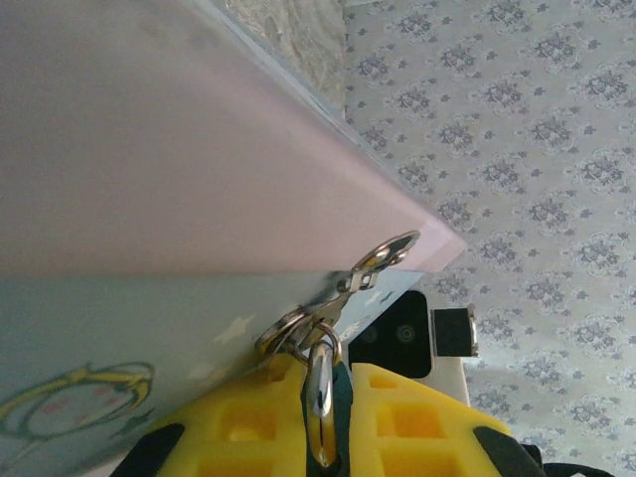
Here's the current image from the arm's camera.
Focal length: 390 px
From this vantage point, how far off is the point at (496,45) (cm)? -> 57.2 cm
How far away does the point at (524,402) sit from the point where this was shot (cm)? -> 58.0 cm
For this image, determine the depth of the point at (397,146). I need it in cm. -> 62.3 cm
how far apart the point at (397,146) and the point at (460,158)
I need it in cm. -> 10.0 cm
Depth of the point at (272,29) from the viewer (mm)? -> 345 mm
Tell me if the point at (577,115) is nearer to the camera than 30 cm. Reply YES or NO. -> NO
